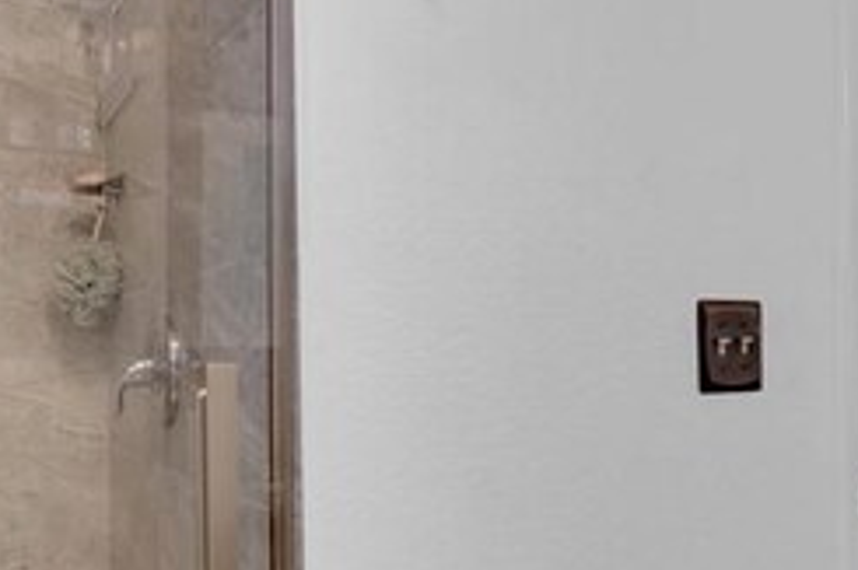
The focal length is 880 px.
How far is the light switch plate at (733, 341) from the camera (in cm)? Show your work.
Edge pixels: (729, 299), (729, 394)
Physical size ~ 14.2 cm
Size in the image = 394 - 299 = 95 px
Depth = focal length * physical size / size in the image = 880 * 14.2 / 95 = 131.5 cm
